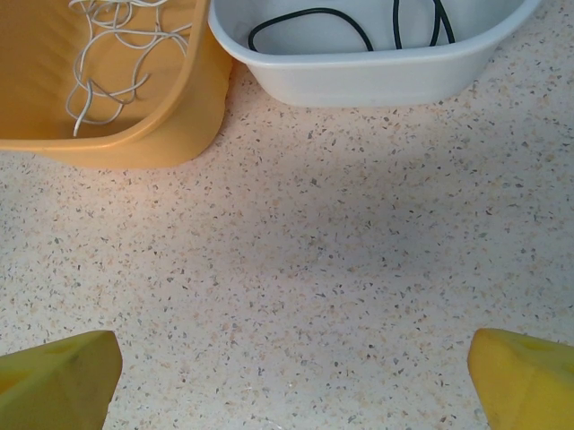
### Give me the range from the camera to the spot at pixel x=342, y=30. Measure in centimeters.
around 23.2 cm

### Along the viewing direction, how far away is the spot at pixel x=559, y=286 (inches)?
around 6.9 in

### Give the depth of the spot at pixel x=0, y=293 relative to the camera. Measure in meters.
around 0.251 m

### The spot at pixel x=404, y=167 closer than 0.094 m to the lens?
no

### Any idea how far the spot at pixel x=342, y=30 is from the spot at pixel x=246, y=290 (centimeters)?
around 18.1 cm

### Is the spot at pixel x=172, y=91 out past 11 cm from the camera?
yes

